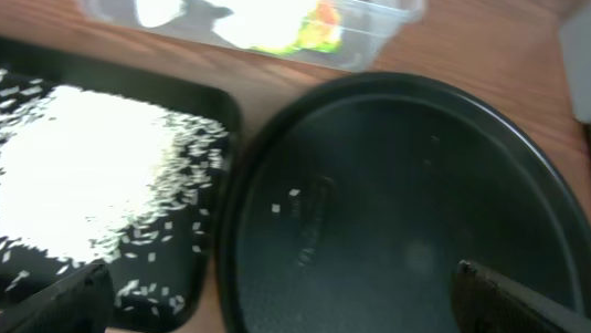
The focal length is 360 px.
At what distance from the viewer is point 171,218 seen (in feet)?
0.935

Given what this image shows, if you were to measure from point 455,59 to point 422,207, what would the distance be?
0.200 meters

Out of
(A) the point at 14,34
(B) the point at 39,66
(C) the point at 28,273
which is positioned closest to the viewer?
(C) the point at 28,273

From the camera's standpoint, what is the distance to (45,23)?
32.1cm

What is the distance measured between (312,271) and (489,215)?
19.1 cm

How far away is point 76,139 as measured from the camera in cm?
28.8

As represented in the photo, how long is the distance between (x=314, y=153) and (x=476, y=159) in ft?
0.579

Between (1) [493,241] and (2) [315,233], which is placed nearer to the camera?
(2) [315,233]

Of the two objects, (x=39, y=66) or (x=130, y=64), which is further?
(x=130, y=64)

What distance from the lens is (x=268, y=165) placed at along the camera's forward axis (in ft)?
1.052

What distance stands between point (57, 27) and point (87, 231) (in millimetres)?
200

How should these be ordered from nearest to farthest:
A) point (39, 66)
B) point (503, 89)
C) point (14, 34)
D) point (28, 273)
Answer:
point (28, 273)
point (39, 66)
point (14, 34)
point (503, 89)

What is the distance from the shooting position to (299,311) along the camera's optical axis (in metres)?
0.285

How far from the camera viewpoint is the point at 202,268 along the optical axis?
274 mm

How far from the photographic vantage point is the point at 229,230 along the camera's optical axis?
282 millimetres

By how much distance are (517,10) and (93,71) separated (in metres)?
0.529

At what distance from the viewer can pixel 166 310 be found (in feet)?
0.861

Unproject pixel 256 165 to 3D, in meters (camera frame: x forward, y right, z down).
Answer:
(0.314, -0.034, -0.001)

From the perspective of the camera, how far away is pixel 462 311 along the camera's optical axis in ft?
0.307

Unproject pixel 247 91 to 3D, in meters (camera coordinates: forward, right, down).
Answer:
(0.346, -0.046, -0.073)

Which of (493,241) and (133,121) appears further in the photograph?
(493,241)

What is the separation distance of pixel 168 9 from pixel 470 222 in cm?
34.3

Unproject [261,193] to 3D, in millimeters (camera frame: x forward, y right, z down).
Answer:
(310, -30, 23)
